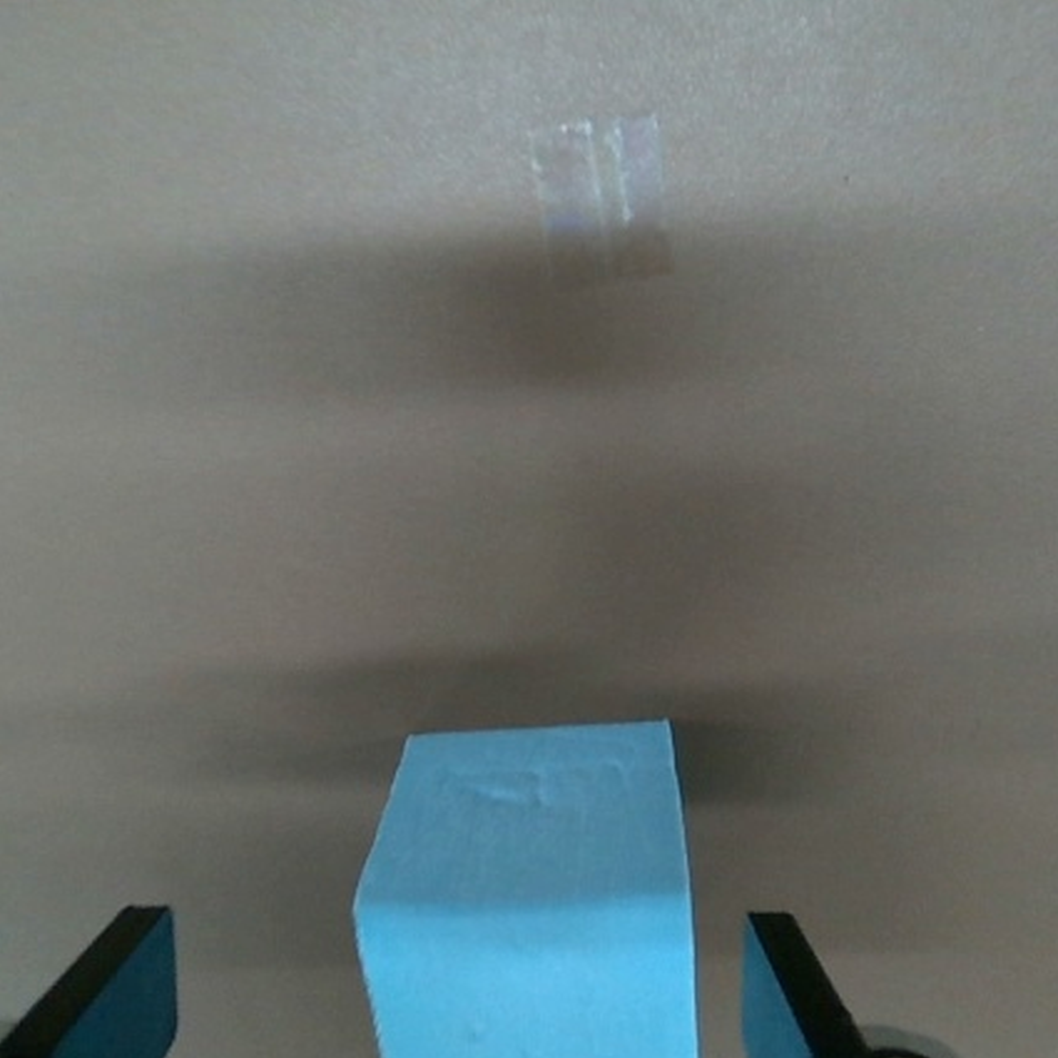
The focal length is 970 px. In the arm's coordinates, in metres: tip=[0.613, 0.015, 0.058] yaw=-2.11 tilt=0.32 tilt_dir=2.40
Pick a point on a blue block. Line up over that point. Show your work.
Blue block: pixel (524, 902)
Going straight down, the gripper lands at: (498, 711)
Offset right in the image ≈ 0.009 m
Offset up in the image ≈ -0.004 m
Image right, in the arm's axes = (cos(yaw), sin(yaw)) = (cos(-2.11), sin(-2.11)) = (-0.513, -0.858)
Image up, in the arm's axes = (-sin(yaw), cos(yaw)) = (0.858, -0.513)
Move = offset right × image right + offset up × image up = 0.009 × (-0.513, -0.858) + (-0.004) × (0.858, -0.513) = (-0.008, -0.006) m
Target = tip + move = (0.613, 0.015) + (-0.008, -0.006) = (0.605, 0.009) m
Distance to move = √((-0.008)² + (-0.006)²) = 0.010 m
Lined up already (within 0.02 m)? 0.010 < 0.02, so yes
